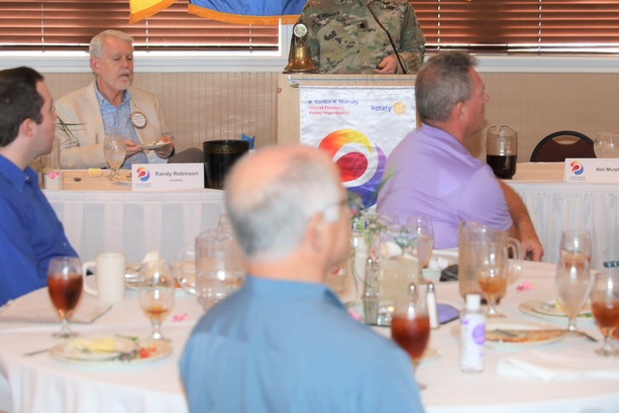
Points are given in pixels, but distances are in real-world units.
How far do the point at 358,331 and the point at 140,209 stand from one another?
113 inches

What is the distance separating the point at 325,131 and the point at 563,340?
5.95ft

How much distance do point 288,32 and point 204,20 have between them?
1.89ft

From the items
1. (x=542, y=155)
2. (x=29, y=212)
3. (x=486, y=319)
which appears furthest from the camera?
(x=542, y=155)

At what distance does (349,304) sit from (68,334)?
657 millimetres

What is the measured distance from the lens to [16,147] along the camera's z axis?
2869 millimetres

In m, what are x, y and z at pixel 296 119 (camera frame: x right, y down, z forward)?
(-0.05, -0.34, 3.77)

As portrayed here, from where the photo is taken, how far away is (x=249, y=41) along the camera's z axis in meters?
6.60

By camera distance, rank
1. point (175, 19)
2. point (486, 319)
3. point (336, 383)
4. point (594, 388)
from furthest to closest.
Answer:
point (175, 19), point (486, 319), point (594, 388), point (336, 383)

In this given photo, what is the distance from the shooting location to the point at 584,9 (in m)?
6.64

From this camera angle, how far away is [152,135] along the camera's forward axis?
505 cm

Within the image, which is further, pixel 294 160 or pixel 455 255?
pixel 455 255

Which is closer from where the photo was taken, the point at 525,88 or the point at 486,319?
the point at 486,319

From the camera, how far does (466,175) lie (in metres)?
3.07

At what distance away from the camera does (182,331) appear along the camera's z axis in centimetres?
220

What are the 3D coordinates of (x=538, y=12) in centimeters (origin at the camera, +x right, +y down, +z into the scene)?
(160, -136, 663)

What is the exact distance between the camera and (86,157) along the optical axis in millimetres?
4705

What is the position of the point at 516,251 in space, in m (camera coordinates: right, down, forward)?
(0.51, 0.11, 2.35)

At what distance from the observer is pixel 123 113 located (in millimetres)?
4943

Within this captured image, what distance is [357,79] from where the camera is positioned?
375 centimetres

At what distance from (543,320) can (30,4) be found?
5.14m

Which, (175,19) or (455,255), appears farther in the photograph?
(175,19)

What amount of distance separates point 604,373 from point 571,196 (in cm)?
254
